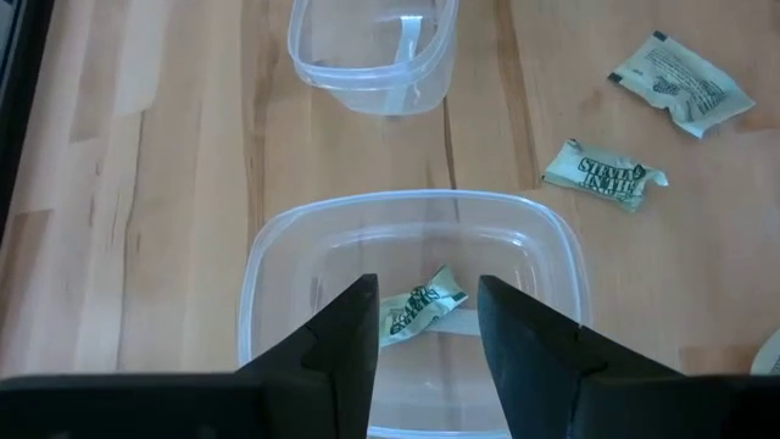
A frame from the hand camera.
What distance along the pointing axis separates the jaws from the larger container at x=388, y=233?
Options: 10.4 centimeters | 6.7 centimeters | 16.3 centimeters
10.4 centimeters
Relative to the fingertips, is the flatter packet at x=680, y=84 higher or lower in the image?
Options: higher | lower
higher
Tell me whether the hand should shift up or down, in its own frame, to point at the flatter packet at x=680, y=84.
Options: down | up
up
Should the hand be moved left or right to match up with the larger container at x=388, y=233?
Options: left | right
left
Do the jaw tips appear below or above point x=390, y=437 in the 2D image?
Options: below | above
above
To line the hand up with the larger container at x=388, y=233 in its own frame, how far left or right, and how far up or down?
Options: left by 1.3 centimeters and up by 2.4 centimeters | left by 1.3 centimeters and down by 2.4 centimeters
left by 1.3 centimeters and down by 2.4 centimeters
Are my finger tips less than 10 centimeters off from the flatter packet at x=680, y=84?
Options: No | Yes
No
